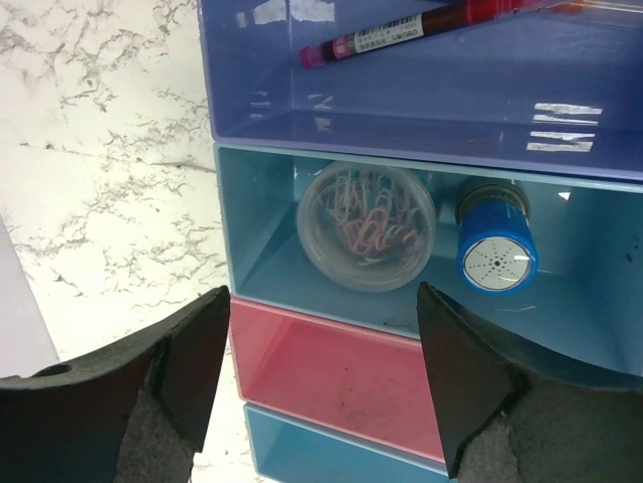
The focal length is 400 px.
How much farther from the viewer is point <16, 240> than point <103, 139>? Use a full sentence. Point <16, 240> is farther from the camera than point <103, 139> by 9.2 cm.
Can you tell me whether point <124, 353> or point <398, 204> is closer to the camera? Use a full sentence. In the depth comparison of point <124, 353> and point <398, 204>, the closer one is point <124, 353>.
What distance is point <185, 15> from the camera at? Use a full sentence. The z-distance from the camera to point <185, 15> is 20.8 cm.
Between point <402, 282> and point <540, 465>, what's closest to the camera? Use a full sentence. Point <402, 282> and point <540, 465> differ in depth, and the closer of them is point <540, 465>.
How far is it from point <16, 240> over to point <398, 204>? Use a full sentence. The segment joining point <16, 240> and point <398, 204> has a length of 37.1 cm.
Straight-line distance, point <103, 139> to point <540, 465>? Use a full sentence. The distance of point <103, 139> from point <540, 465> is about 29.6 cm.
